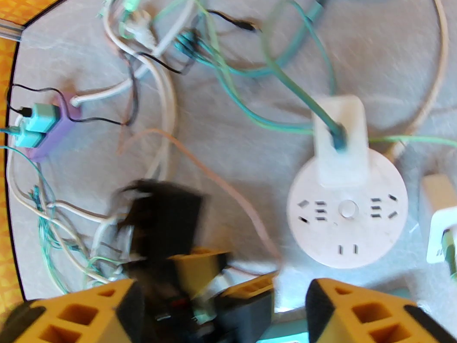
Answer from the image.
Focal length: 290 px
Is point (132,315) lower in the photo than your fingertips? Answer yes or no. Yes.
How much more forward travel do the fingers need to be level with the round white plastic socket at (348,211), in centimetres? Roughly 9.9 centimetres ahead of the tips.
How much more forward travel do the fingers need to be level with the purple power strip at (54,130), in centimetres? Roughly 28.9 centimetres ahead of the tips.
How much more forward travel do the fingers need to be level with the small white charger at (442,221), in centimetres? Roughly 4.4 centimetres ahead of the tips.
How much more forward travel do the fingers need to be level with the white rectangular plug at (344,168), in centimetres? Roughly 8.1 centimetres ahead of the tips.
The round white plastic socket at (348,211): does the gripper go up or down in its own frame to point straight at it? Go down.
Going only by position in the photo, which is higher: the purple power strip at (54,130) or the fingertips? In the photo, the purple power strip at (54,130) appears higher than the fingertips.
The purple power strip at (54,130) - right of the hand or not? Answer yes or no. no
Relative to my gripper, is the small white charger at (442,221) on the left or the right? Right.
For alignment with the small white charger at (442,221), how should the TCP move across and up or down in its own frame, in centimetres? You'd move 14.7 centimetres to the right and 2.6 centimetres down.
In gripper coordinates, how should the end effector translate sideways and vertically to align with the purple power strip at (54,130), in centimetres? The in-plane displacement from the gripper axis to the purple power strip at (54,130) amounts to 24.6 centimetres to the left and 7.2 centimetres down.
